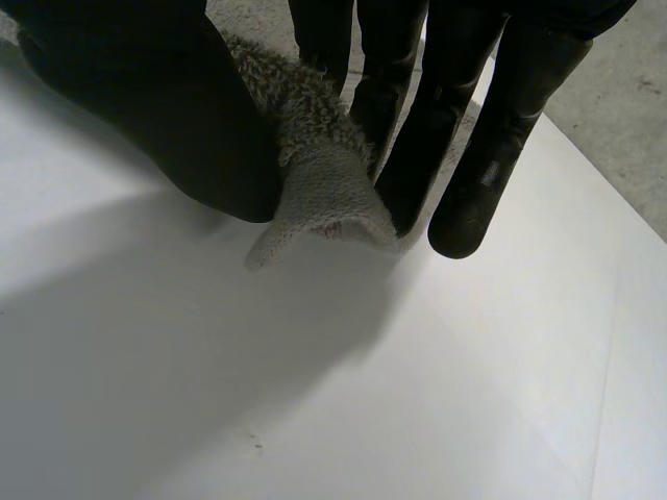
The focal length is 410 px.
Point [613, 217] or point [545, 115]: which one is farther away from the camera?

point [545, 115]

How far apart, point to point, are point [624, 21] and point [609, 58] (centimetres)?

4.4

Point [641, 184] from point [588, 182], distance (centimetres)?

13.6

What's the range from the camera to point [588, 182] (centimetres)?

49.8

How far do you reckon point [613, 217] is from point [661, 109] (centimetres)?

19.1

what depth is point [661, 109] at
Use centimetres.

52.9

Check whether the distance from the camera to point [641, 184] exceeds 30 cm.

Yes

